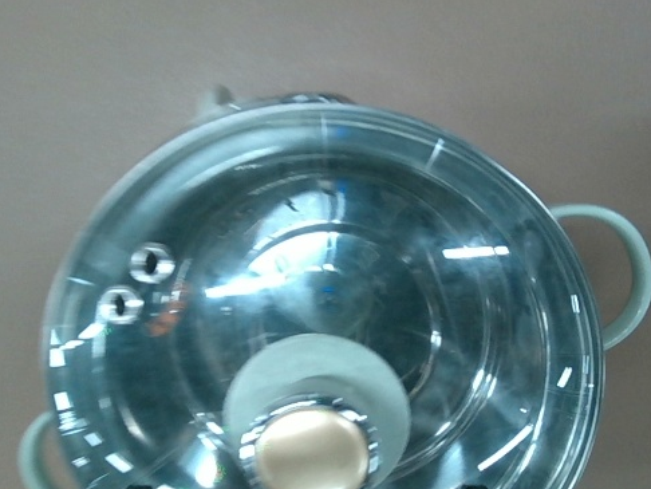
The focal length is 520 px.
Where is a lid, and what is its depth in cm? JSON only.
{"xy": [427, 348], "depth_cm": 27.5}
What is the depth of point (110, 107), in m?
0.33
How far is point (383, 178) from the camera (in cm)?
23.2
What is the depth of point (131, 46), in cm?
32.5
